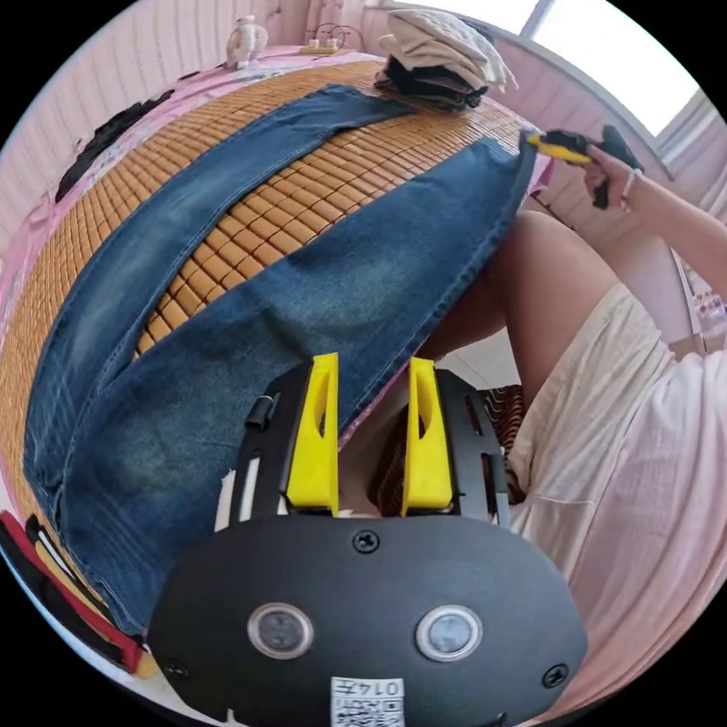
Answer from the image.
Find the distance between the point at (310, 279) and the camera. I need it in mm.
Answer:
Approximately 232 mm.
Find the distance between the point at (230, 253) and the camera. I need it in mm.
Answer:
Approximately 251 mm.
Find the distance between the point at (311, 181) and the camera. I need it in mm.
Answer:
Approximately 291 mm.
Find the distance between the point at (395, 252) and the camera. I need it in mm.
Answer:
Approximately 248 mm.
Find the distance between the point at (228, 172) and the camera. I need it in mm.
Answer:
Approximately 280 mm.
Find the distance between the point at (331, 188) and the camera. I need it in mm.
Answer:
Approximately 291 mm.
